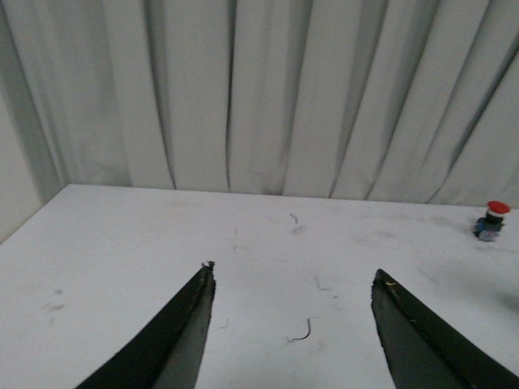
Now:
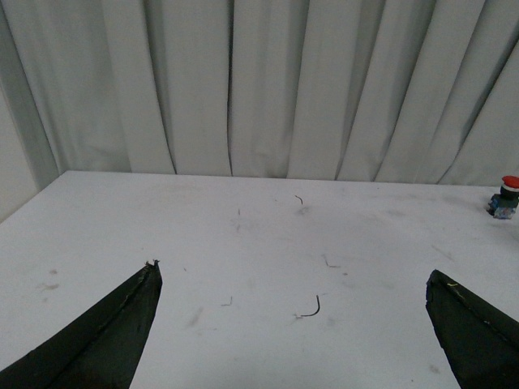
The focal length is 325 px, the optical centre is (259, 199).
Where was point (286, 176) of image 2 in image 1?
[282, 193]
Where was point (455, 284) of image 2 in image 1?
on the gripper
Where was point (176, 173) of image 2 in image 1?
[175, 188]
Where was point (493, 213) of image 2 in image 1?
[478, 235]
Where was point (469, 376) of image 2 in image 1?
on the gripper
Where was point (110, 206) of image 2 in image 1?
[112, 222]
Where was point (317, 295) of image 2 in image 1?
[308, 318]
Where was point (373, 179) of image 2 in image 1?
[366, 198]
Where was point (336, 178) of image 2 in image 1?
[330, 196]
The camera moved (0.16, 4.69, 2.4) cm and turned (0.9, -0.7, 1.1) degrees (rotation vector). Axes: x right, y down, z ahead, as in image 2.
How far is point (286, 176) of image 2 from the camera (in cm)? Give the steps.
Match in image 1: (282, 193)
Lens distortion: small
With the camera's turn undone = (282, 193) rotated by (-0.9, 0.7, -1.1) degrees = (286, 198)
Parallax in y = 198 - 176 = 22 px
Pixels from centre = 198 - 199 = -1 px
Depth = (focal length · move down - pixels from centre · move ahead) / parallax = (325 · 4.69 - (-1) · 2.4) / 22 = (1524.25 - (-2.4)) / 22 = 1526.65 / 22 = 69.4 cm
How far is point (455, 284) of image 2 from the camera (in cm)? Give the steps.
Match in image 1: it moves with the camera, so can't triangulate
Depth ≈ 9.0 cm
